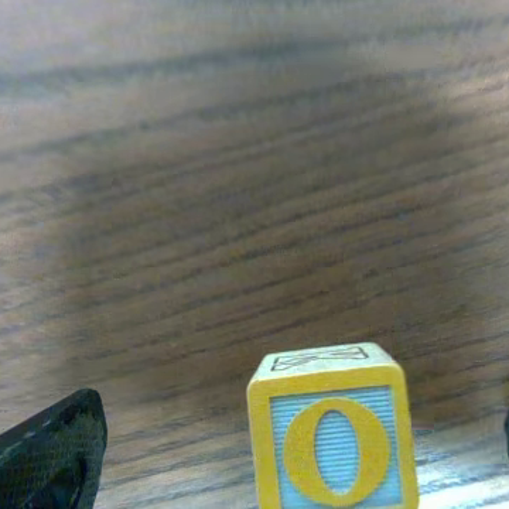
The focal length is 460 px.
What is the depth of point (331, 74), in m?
0.12
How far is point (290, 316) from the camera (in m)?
0.12
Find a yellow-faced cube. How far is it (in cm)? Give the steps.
Pixel: (328, 396)
Opposite edges: (252, 437), (410, 423)
Size in the image = √((410 - 252)² + (437 - 423)²) = 159 px
Real size ≈ 2.9 cm
Distance = focal length · real size / size in the image = 460 · 2.9 / 159 = 8.4 cm
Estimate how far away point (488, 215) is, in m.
0.12
